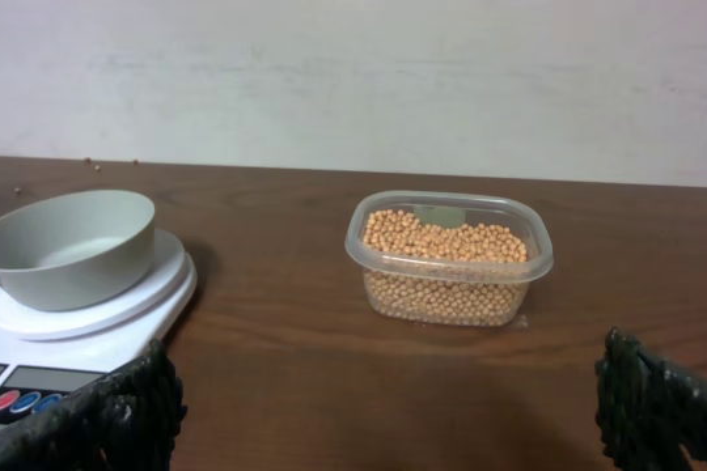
In the direction the fingers point, how far is the scale @ (39, 352) ahead of the jaws, in cm? Answer in JSON.
Answer:
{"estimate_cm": 15.4}
How far is the bowl @ (54, 250) from my fingertips, in cm? Answer in JSON.
Answer:
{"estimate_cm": 37.5}
By how much, and which way, is the scale @ (39, 352) off to the side of the gripper, in cm? Answer in JSON. Use signs: + is right.
Answer:
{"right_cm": -23.5}
